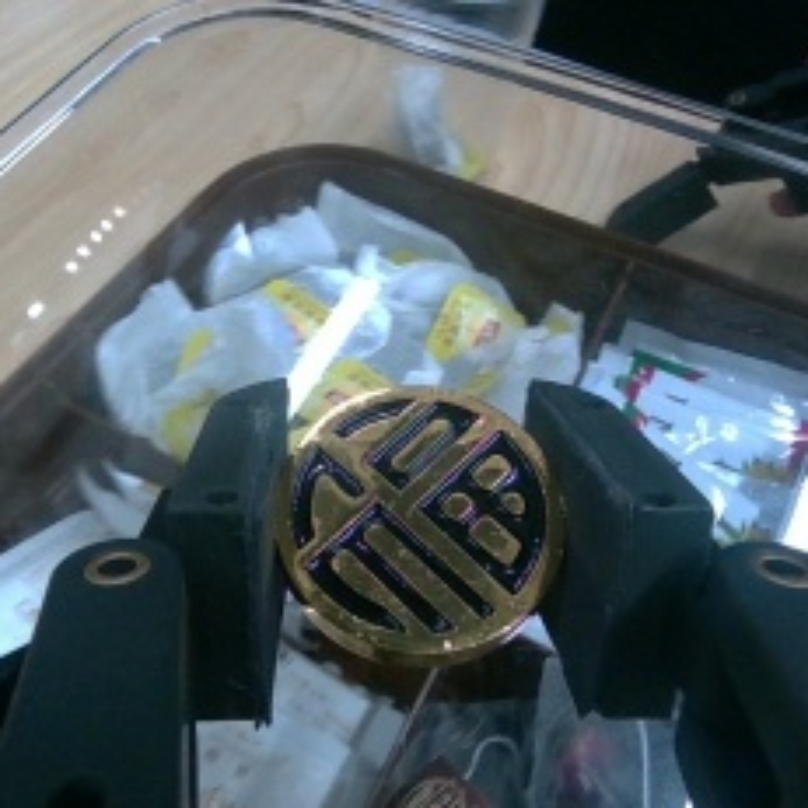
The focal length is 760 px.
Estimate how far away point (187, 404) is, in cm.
20.3
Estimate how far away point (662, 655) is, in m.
0.079
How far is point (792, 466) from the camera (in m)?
0.208
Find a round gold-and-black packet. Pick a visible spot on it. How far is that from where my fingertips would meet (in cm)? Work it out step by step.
Where the fingertips would meet: at (400, 470), depth ≈ 11.4 cm
Round gold-and-black packet: at (417, 522), depth ≈ 9.2 cm
Forward = object depth − fingertip depth = 9.2 − 11.4 = -2.2 cm
Right of the fingertips ≈ 0.0 cm
Down from the fingertips ≈ 0.5 cm
Straight-line distance = √(forward² + right² + down²) = √((-2.2)² + 0.0² + 0.5²) = 2.3 cm
